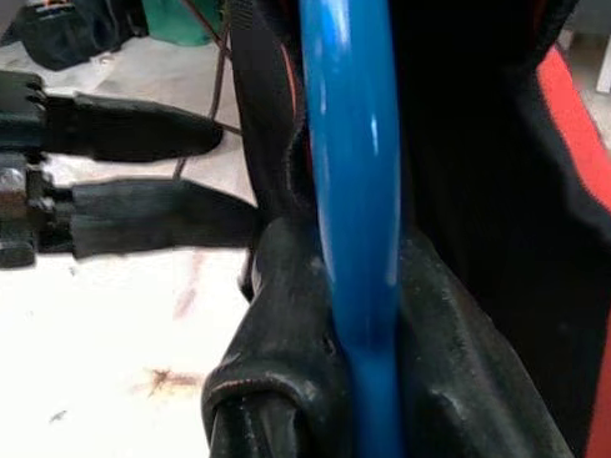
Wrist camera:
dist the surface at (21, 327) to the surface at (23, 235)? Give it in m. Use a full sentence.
The distance of the surface at (21, 327) from the surface at (23, 235) is about 1.116 m.

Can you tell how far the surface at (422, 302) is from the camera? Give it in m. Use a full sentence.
The z-distance from the camera to the surface at (422, 302) is 0.065 m.

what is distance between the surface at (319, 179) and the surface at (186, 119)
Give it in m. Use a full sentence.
The direct distance between the surface at (319, 179) and the surface at (186, 119) works out to 0.165 m.

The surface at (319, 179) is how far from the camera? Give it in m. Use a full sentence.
The surface at (319, 179) has a depth from the camera of 0.059 m.

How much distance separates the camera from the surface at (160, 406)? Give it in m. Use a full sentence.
The camera sees the surface at (160, 406) at a depth of 0.924 m.

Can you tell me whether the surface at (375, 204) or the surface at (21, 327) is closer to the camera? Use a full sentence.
Between the surface at (375, 204) and the surface at (21, 327), the lens is nearest to the surface at (375, 204).

